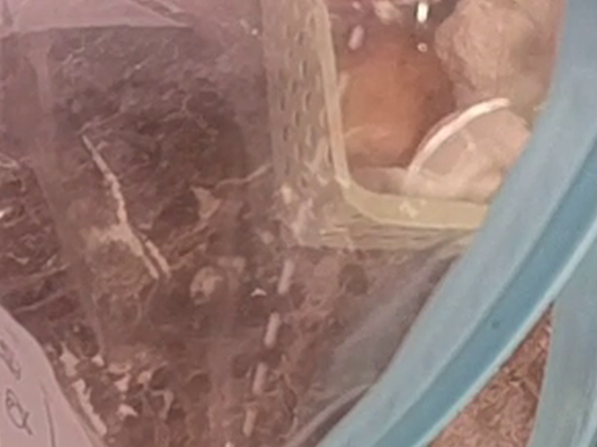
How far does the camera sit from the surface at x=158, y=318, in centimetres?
27.8

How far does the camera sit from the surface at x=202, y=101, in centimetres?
30.2

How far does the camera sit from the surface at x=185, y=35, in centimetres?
30.8

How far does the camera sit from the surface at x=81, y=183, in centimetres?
28.1

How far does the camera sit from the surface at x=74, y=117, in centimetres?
28.8

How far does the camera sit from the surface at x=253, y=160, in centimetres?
29.9

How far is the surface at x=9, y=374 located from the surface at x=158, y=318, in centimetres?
6.4

